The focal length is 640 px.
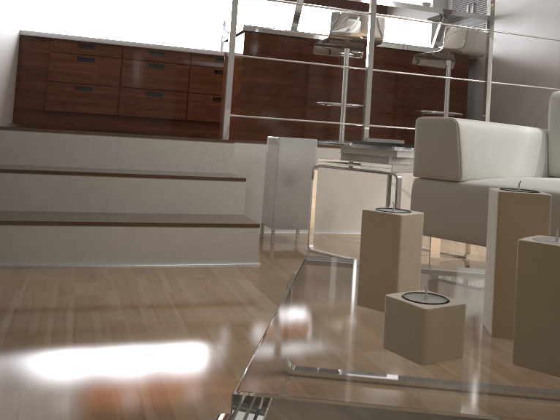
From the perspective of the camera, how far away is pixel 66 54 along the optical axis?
18.4 feet

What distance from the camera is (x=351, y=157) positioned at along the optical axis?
2693 mm

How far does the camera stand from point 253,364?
0.69 meters

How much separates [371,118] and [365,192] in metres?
1.48

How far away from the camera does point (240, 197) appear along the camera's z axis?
266 centimetres

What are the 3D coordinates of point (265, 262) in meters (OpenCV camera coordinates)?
(-0.05, 0.19, 2.50)

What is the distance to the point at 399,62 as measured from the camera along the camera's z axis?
15.5ft

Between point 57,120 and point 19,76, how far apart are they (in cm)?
49

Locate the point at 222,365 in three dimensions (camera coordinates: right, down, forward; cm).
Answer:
(-12, 32, 141)

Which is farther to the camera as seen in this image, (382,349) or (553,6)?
(553,6)

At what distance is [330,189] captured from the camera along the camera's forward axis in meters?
3.31

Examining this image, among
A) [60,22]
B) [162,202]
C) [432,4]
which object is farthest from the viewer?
[60,22]

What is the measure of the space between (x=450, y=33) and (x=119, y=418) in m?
3.64

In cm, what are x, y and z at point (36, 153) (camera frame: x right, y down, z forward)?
(-99, -23, 264)

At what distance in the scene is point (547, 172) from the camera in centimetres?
239

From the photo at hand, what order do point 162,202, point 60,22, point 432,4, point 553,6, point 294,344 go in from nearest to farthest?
1. point 294,344
2. point 162,202
3. point 553,6
4. point 432,4
5. point 60,22

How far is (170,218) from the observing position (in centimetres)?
246

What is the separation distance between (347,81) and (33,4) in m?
3.56

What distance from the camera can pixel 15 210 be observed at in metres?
2.41

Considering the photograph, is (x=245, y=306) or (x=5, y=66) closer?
(x=245, y=306)

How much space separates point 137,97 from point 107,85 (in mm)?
288

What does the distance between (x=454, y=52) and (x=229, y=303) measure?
2.99 m
